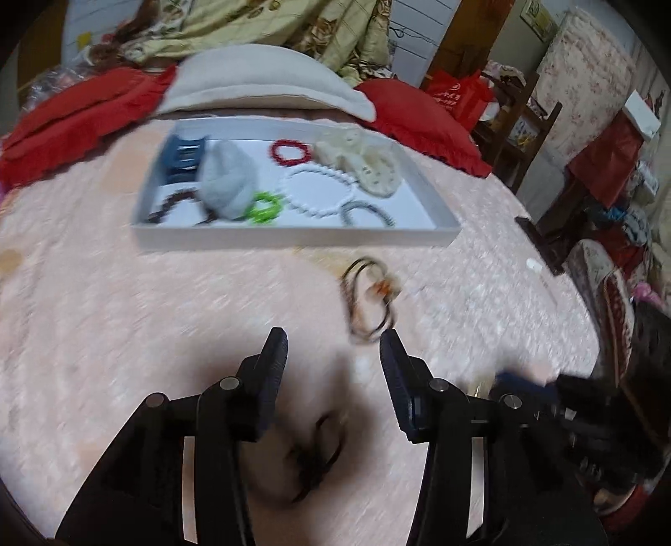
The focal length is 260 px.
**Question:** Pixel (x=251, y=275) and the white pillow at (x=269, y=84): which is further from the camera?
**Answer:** The white pillow at (x=269, y=84) is the more distant one.

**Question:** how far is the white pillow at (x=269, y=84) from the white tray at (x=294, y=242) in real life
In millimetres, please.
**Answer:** I'd say 319 mm.

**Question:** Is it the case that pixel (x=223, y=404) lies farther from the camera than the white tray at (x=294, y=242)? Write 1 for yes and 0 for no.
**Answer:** 0

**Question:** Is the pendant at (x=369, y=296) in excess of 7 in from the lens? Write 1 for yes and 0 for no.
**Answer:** 1

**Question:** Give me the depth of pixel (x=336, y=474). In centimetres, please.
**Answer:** It's 12.9 cm away.

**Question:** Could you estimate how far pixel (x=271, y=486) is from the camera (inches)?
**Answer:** 4.5 in, roughly.

